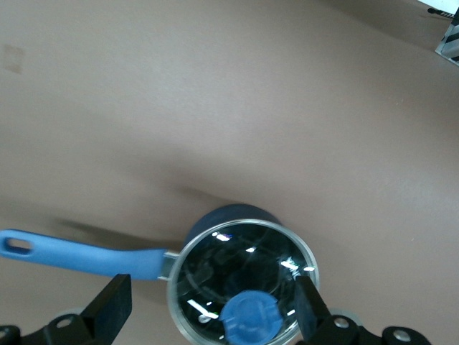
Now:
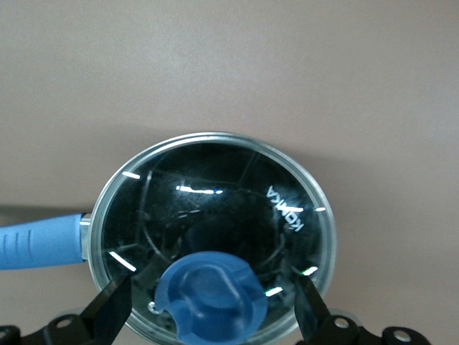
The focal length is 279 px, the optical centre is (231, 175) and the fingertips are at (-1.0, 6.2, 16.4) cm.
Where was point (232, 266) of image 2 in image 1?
[264, 299]
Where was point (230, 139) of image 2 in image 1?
[268, 224]
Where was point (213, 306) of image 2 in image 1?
[249, 322]
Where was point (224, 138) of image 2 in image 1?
[265, 223]
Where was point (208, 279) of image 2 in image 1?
[249, 306]
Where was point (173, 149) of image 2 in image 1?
[234, 225]
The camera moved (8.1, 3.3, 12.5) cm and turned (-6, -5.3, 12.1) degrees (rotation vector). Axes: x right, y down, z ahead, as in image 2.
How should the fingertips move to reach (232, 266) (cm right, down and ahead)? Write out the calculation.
Same point in image 1: (264, 299)
Lens distortion: small
Without the rotation = (264, 299) rotated by (6, 5.3, -12.1) degrees = (311, 256)
Parallax in x = 311 − 232 = 79 px
Pixels from centre = 311 − 231 = 80 px
Depth = (focal length × move right − pixels from centre × move ahead) / parallax = (279 × 8.1 − 80 × 12.5) / 79 = (2259.9 − 1000) / 79 = 1259.9 / 79 = 15.9 cm
Right of the camera = (x − centre x) × depth / focal length = (232 − 231) × 15.9 / 279 = 0.1 cm
Down from the camera = (y − centre y) × depth / focal length = (266 − 175) × 15.9 / 279 = 5.2 cm
From the fingertips = (right, down, depth) − fingertips = (0.1, 5.2, 15.9) − (-1.0, 6.2, 16.4) = (1.1, -1.0, -0.5) cm
Between the fingers? maybe
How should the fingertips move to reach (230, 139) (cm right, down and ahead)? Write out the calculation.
Same point in image 1: (268, 224)
Lens distortion: small
Without the rotation = (268, 224) rotated by (6, 5.3, -12.1) degrees = (300, 184)
Parallax in x = 300 − 230 = 70 px
Pixels from centre = 300 − 231 = 69 px
Depth = (focal length × move right − pixels from centre × move ahead) / parallax = (279 × 8.1 − 69 × 12.5) / 70 = (2259.9 − 862.5) / 70 = 1397.4 / 70 = 20.0 cm
Right of the camera = (x − centre x) × depth / focal length = (230 − 231) × 20.0 / 279 = -0.1 cm
Down from the camera = (y − centre y) × depth / focal length = (139 − 175) × 20.0 / 279 = -2.6 cm
From the fingertips = (right, down, depth) − fingertips = (-0.1, -2.6, 20.0) − (-1.0, 6.2, 16.4) = (0.9, -8.8, 3.6) cm
Between the fingers? no
